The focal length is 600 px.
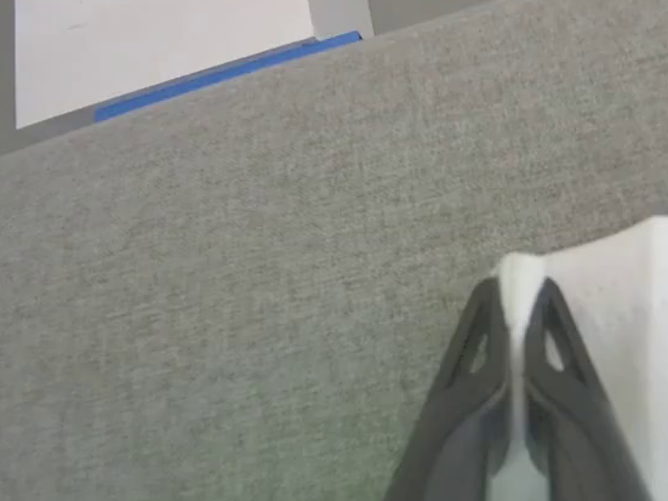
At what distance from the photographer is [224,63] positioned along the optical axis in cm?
41.7

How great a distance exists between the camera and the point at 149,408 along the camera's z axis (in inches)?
5.07

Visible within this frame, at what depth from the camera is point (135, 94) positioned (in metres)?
0.442

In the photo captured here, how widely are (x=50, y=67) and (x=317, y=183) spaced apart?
411 millimetres

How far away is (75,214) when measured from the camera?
15.4 centimetres

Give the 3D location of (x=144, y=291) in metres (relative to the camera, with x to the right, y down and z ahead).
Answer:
(-0.038, 0.009, 0.138)

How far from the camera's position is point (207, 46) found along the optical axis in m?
0.424

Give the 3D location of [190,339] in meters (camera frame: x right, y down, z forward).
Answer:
(-0.027, 0.018, 0.130)

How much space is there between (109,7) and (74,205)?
362 millimetres

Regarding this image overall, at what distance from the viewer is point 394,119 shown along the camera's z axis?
12.6cm

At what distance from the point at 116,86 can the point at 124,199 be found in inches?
12.86

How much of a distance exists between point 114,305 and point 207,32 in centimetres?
32.8

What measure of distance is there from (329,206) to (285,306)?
2.2cm

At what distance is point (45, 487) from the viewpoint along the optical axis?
13.4 centimetres

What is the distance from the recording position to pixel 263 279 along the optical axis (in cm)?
12.6

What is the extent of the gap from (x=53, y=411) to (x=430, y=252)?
8.4 cm

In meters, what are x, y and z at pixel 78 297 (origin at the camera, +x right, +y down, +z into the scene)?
(-0.053, 0.010, 0.146)

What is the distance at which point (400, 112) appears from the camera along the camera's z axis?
0.126 meters
